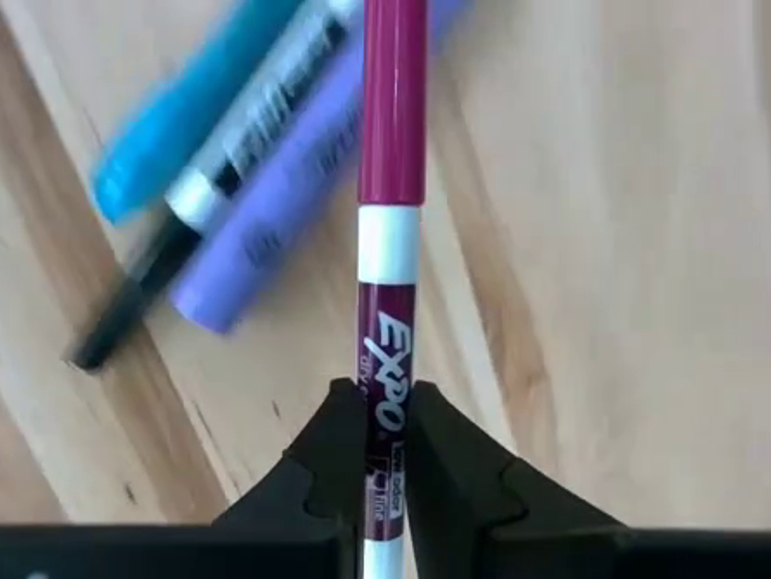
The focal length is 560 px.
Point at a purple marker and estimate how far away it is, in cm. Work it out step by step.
Pixel: (234, 267)
Edges: (263, 165), (322, 208)
Size in the image = sqrt((322 - 263)^2 + (208 - 165)^2) = 73 px
True size ≈ 1.7 cm
Distance = focal length * true size / size in the image = 560 * 1.7 / 73 = 13.0 cm
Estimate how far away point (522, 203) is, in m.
0.156
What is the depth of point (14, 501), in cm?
15.7
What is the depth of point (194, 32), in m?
0.134
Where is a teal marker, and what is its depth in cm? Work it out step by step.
Pixel: (168, 130)
Edges: (173, 83), (218, 121)
Size in the image = sqrt((218 - 173)^2 + (121 - 83)^2) = 59 px
True size ≈ 1.4 cm
Distance = focal length * true size / size in the image = 560 * 1.4 / 59 = 13.3 cm
